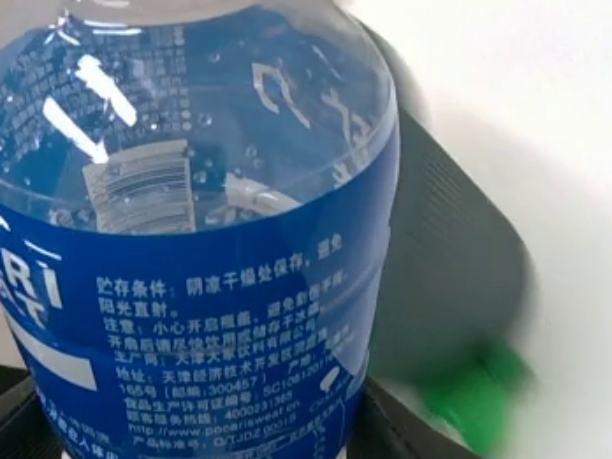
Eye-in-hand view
depth of the spot at (391, 36)	71 cm.
farther item, the spot at (347, 424) vs the spot at (141, 106)	The spot at (347, 424).
farthest of the spot at (466, 109) and the spot at (422, 167)	The spot at (466, 109).
camera range to the spot at (264, 375)	10 cm.
sensor-to-spot at (322, 245) distance	9 cm.
real distance the spot at (264, 375) to the spot at (322, 245)	2 cm.
d(the spot at (347, 424), the spot at (422, 167))	24 cm.
